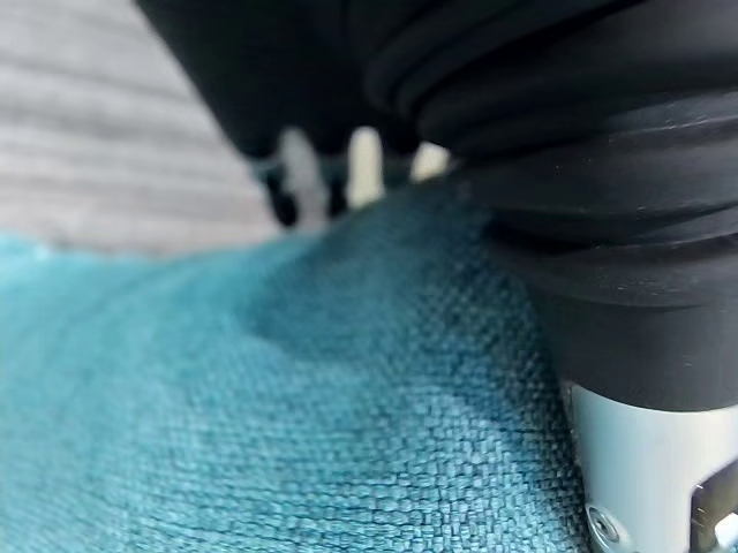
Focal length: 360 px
1. does the surface at (586, 427) exceed 10 cm in distance from the camera
Reply YES or NO.
NO.
2. Does the surface at (648, 414) lie farther from the camera than the surface at (491, 275)? Reply YES or NO.
NO.
3. Pick the farther one: the surface at (467, 523) or the surface at (227, 60).
surface at (227, 60)
4. Give the depth of the surface at (549, 411) relative to the camera. Give it in cm. Number only.
8.1
5. At what distance from the camera does the surface at (510, 220) appear? Give it in cm. Number only.
6.6
